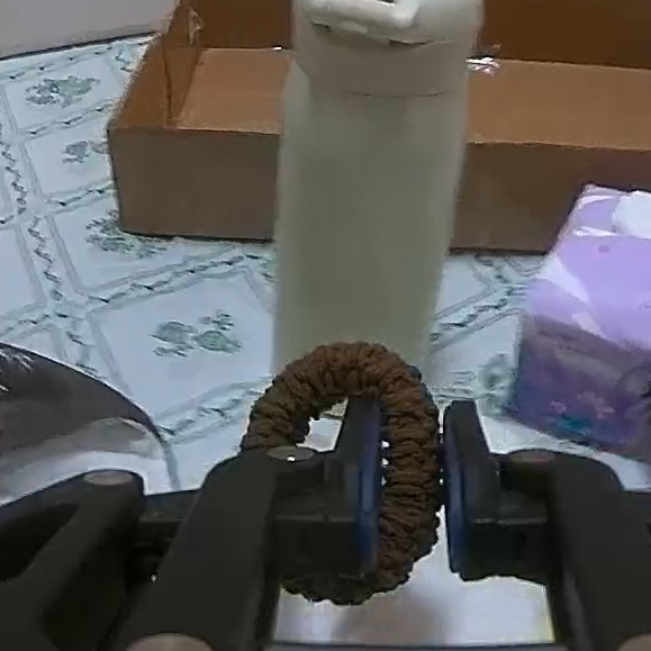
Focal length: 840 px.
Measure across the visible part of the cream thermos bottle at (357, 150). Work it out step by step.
Actual size ≈ 6.3 cm
Endpoints: (280, 144), (462, 160)
Size in the image = sqrt((462 - 280)^2 + (160 - 144)^2) = 183 px
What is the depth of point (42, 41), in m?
0.567
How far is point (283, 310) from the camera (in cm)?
32.4
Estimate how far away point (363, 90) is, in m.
0.260
